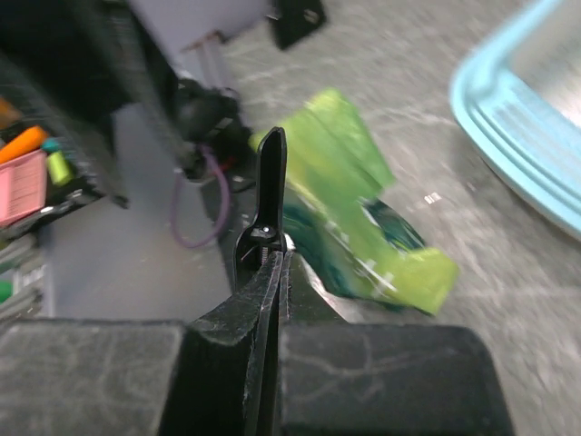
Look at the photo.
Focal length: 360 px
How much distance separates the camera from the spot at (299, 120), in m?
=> Close to 0.368 metres.
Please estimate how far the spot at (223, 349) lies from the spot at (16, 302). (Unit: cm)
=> That's roughly 82.4 centimetres.
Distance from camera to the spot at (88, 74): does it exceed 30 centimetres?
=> No.
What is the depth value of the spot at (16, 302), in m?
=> Somewhere near 0.666 metres.
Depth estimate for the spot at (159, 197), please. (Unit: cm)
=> Roughly 66.0 centimetres.
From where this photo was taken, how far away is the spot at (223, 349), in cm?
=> That's 4.3 centimetres.
